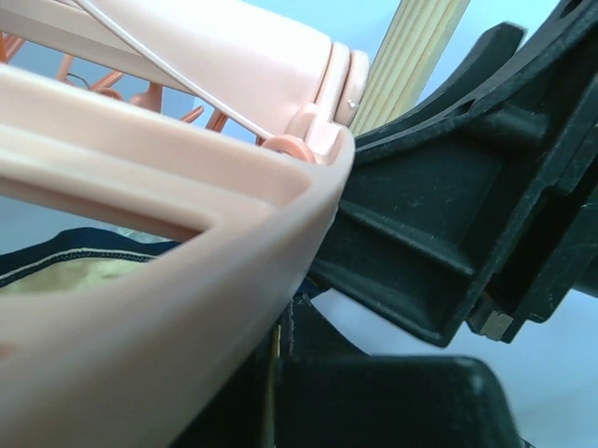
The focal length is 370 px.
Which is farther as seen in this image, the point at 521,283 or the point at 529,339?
the point at 529,339

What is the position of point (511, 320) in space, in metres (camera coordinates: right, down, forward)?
(0.062, 0.027, 0.105)

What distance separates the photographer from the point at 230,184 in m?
0.080

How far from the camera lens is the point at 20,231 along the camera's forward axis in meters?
0.486

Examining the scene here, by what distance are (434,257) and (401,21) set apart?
0.814 ft

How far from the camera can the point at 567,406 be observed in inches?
21.13

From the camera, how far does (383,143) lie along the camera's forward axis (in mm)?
106

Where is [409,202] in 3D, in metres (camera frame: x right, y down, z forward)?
(0.033, -0.007, 0.109)

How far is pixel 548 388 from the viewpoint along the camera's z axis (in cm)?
53.8

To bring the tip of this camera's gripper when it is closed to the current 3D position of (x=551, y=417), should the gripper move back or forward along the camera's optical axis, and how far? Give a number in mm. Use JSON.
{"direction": "forward", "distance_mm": 404}

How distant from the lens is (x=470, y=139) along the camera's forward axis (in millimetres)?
101

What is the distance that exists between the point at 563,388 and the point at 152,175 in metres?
0.664

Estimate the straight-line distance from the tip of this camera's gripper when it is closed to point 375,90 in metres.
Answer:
0.218

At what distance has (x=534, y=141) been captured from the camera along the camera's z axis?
0.300 ft

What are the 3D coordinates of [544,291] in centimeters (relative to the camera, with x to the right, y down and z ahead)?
(6.9, 1.8, 10.1)

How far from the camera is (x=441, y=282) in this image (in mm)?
112

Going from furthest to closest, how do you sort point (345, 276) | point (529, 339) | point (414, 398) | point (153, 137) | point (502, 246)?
point (529, 339) → point (345, 276) → point (502, 246) → point (153, 137) → point (414, 398)

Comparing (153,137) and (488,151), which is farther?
(488,151)

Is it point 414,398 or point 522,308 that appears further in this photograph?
point 522,308

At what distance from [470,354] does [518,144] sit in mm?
81

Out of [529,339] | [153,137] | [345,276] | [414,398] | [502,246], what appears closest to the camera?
[414,398]

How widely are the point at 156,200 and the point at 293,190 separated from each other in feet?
0.095

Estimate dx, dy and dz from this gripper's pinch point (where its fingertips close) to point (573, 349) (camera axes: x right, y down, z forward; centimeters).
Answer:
(38.7, 15.3, 35.1)

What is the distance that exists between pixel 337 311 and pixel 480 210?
0.563 meters

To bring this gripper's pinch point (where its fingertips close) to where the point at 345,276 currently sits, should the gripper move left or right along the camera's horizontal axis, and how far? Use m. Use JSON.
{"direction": "right", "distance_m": 0.021}

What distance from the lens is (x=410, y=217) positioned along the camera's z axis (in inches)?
4.35

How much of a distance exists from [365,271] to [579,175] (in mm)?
62
